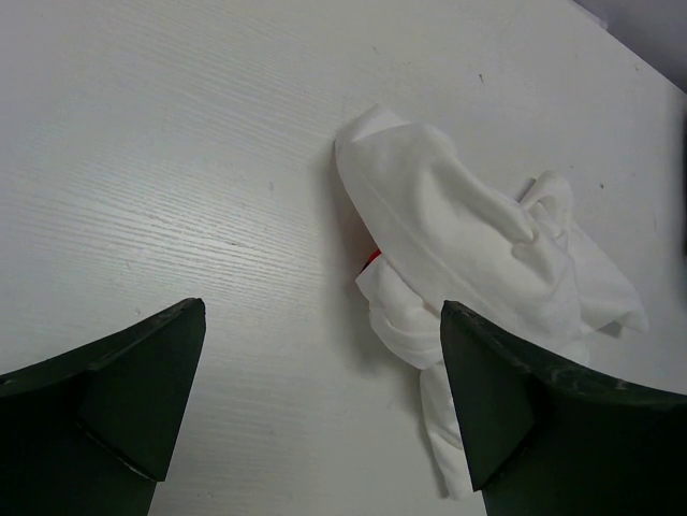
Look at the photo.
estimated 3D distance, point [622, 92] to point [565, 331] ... 0.42 m
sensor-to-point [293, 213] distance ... 0.31 m
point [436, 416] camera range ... 0.33 m
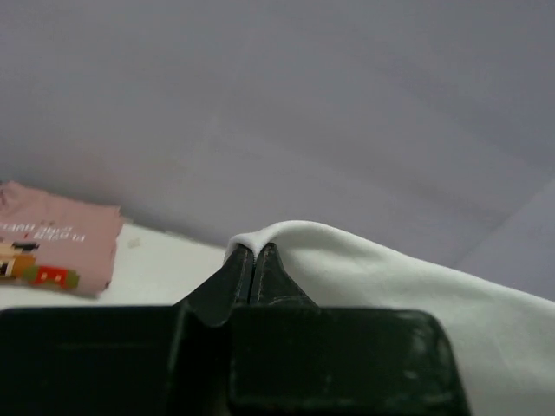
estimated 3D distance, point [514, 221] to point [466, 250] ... 0.14 m
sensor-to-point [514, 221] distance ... 0.90 m
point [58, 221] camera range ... 0.62 m
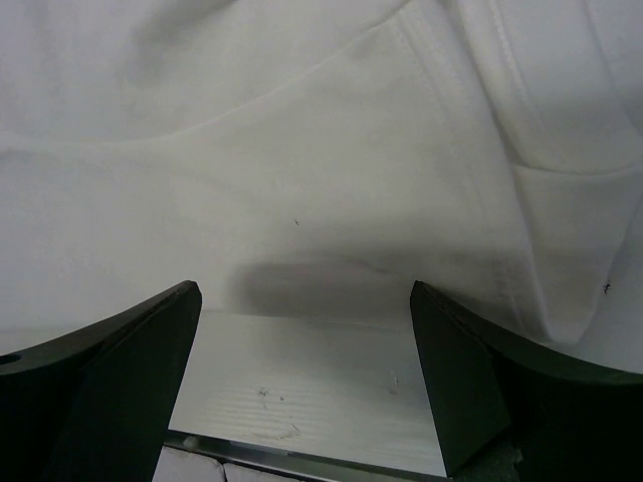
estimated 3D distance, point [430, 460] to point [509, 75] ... 0.17 m
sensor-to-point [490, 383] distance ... 0.08 m
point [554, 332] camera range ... 0.14 m
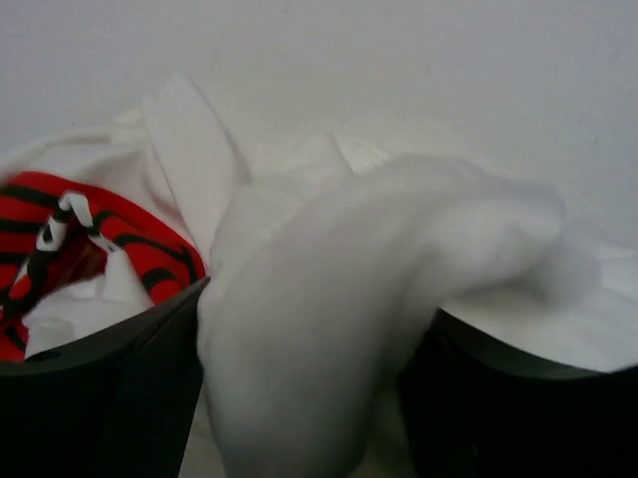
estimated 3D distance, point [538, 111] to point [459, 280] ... 0.13 m
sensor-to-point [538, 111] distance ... 0.23 m
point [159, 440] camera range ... 0.10 m
